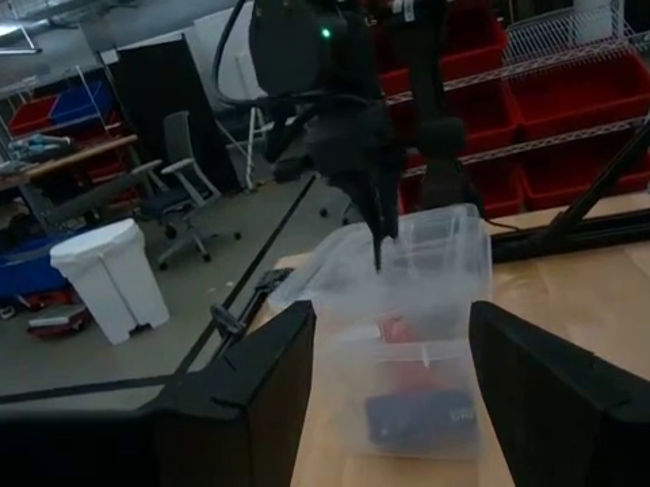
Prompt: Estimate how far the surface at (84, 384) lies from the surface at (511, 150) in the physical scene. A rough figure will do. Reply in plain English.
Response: 2.3 m or so.

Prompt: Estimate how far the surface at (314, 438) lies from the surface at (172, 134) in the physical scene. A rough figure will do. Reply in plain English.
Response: 3.4 m or so.

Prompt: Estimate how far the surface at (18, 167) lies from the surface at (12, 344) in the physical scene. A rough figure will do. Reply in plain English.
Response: 1.2 m or so.

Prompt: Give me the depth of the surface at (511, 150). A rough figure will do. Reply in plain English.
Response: 1.8 m or so.

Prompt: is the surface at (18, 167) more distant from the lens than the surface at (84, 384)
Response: yes

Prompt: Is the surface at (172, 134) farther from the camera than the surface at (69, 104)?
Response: no

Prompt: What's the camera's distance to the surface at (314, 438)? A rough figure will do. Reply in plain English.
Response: Around 0.5 m.

